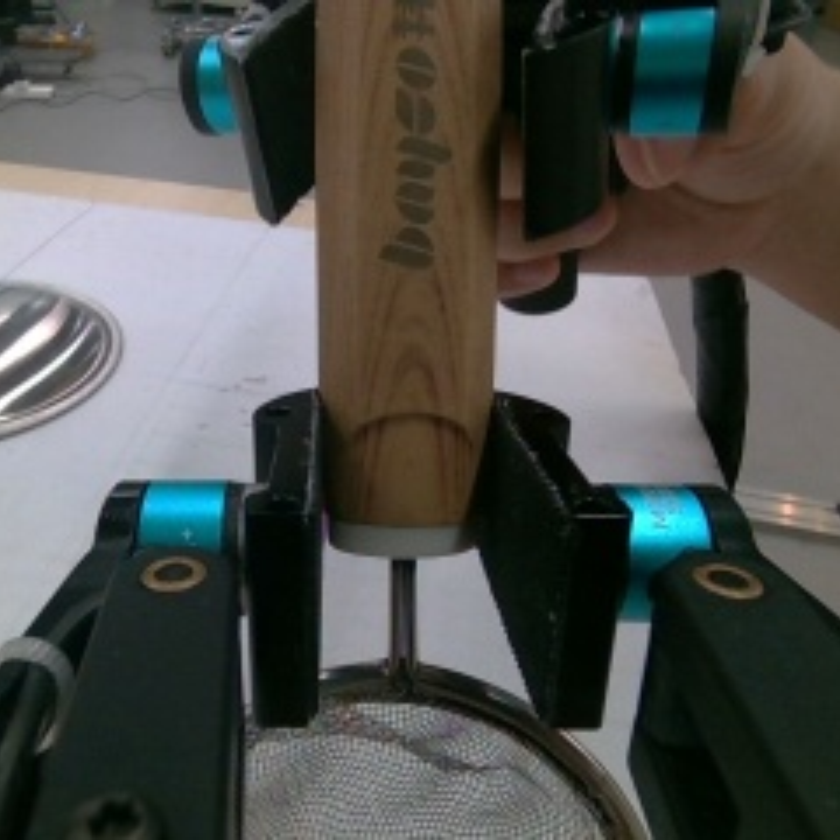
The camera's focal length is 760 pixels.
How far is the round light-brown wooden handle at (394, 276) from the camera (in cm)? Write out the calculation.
Physical span ≈ 2.4 cm
Edge pixels: (318, 275), (493, 279)
Span in pixels = sqrt((493 - 318)^2 + (279 - 275)^2) = 175 px
Depth = focal length * physical span / span in pixels = 760 * 2.4 / 175 = 10.4 cm
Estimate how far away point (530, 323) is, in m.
0.432
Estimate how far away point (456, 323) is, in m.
0.099
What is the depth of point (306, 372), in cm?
37.3
